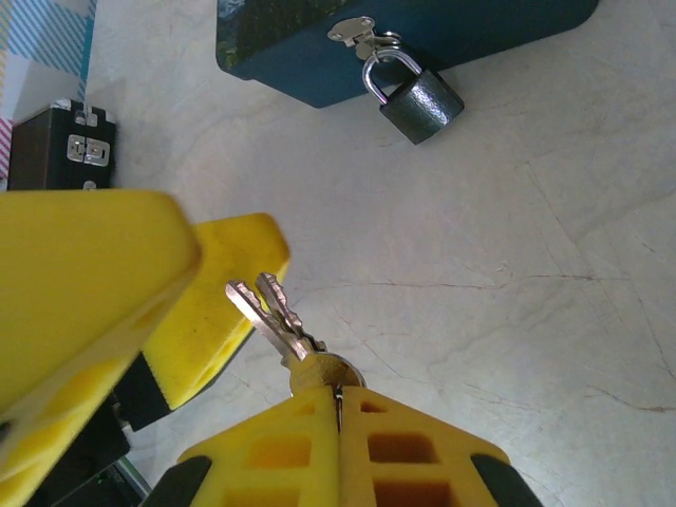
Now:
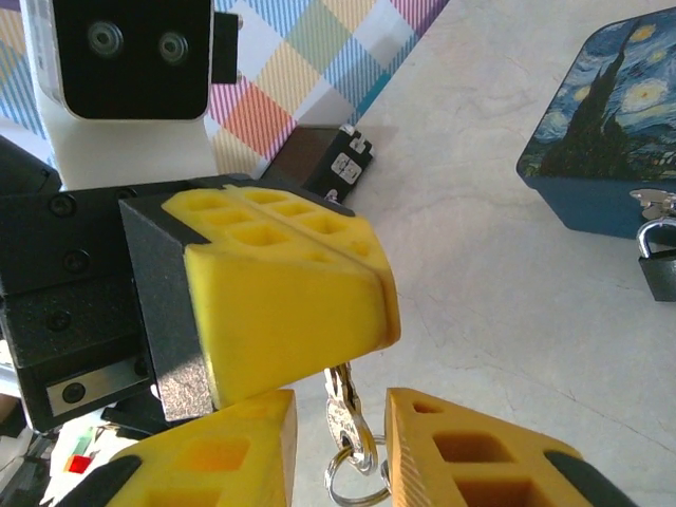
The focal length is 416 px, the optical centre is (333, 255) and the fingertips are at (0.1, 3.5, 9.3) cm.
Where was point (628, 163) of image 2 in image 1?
[309, 1]
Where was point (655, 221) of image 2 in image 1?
[371, 59]
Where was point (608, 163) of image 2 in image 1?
[292, 10]
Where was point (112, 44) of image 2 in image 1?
out of view
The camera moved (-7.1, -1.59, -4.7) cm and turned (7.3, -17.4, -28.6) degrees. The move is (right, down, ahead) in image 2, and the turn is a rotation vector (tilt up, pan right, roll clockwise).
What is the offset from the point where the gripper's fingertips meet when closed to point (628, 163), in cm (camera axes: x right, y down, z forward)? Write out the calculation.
In image 1: (309, 1)
Lens distortion: small
Without the rotation = (309, 1) rotated by (-7.3, 17.4, 28.6) degrees = (544, 102)
Shift in x = 544 - 628 = -84 px
Pixels from centre = 544 - 333 = 211 px
Depth = (focal length × move right - pixels from centre × move ahead) / shift = (416 × (-7.1) - 211 × (-4.7)) / (-84) = (-2953.6 - (-991.7)) / (-84) = -1961.9 / (-84) = 23.4 cm
Right of the camera ≈ 16.9 cm
Down from the camera ≈ -5.2 cm
From the fingertips = (right, down, depth) - fingertips = (16.9, -5.2, 23.4) - (0.1, 3.5, 9.3) = (16.8, -8.7, 14.1) cm
Would the fingertips close on that exact spot? no
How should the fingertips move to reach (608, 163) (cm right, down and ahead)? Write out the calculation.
In image 1: (292, 10)
Lens distortion: small
Without the rotation = (292, 10) rotated by (-7.3, 17.4, 28.6) degrees = (524, 104)
Shift in x = 524 - 608 = -84 px
Pixels from centre = 524 - 333 = 191 px
Depth = (focal length × move right - pixels from centre × move ahead) / shift = (416 × (-7.1) - 191 × (-4.7)) / (-84) = (-2953.6 - (-897.7)) / (-84) = -2055.9 / (-84) = 24.5 cm
Right of the camera ≈ 16.5 cm
Down from the camera ≈ -5.5 cm
From the fingertips = (right, down, depth) - fingertips = (16.5, -5.5, 24.5) - (0.1, 3.5, 9.3) = (16.4, -9.0, 15.2) cm
Would the fingertips close on that exact spot? no
